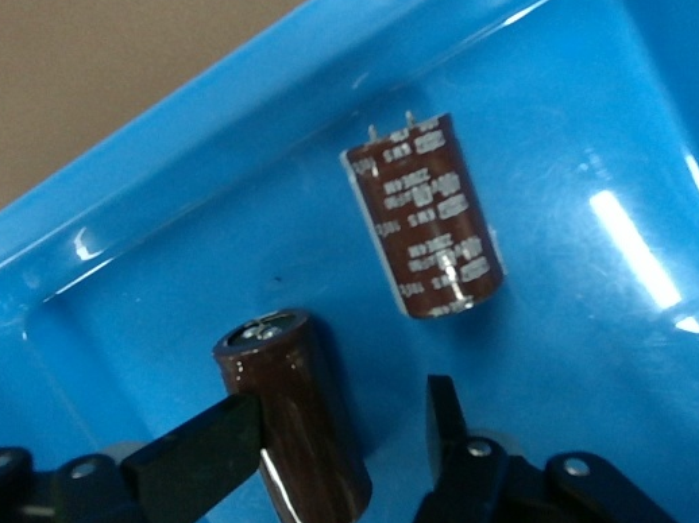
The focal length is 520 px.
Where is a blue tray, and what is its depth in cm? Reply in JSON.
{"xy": [606, 41], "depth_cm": 13.5}
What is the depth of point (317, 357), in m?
0.152
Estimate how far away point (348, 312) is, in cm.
16.1
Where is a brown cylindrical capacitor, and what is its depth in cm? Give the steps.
Location: (270, 359)
Edges: (263, 439), (344, 407)
Size in the image = sqrt((344 - 263)^2 + (439 - 407)^2) = 87 px
True size ≈ 2.5 cm
Distance = focal length * true size / size in the image = 520 * 2.5 / 87 = 14.9 cm
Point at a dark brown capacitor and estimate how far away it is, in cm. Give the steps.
Location: (412, 183)
Edges: (393, 132), (462, 309)
Size in the image = sqrt((462 - 393)^2 + (309 - 132)^2) = 190 px
True size ≈ 4.5 cm
Distance = focal length * true size / size in the image = 520 * 4.5 / 190 = 12.3 cm
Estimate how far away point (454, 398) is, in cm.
14.4
